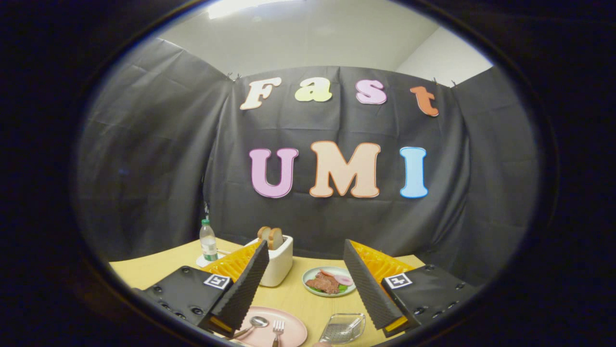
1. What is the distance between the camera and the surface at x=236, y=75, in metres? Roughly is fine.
1.10 metres
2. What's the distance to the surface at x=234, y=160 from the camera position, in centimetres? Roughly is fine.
89 centimetres
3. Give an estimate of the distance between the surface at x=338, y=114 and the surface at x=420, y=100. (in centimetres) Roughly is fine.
58 centimetres
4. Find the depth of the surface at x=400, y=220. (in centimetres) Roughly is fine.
68 centimetres
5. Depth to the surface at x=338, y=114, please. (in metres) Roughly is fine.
0.79 metres
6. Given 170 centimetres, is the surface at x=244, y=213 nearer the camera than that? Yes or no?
Yes
